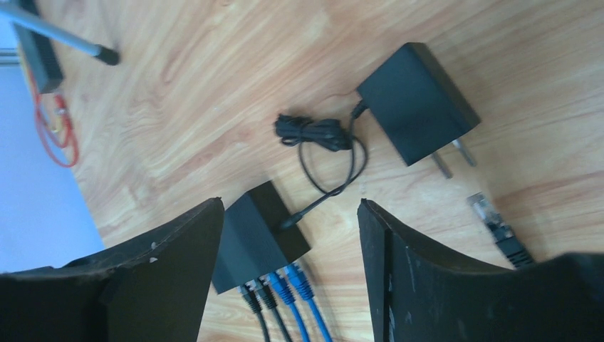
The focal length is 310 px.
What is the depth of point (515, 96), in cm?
13.5
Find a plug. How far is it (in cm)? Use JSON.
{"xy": [424, 114], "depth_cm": 13.7}
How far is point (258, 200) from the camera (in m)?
0.239
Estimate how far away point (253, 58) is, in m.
0.232
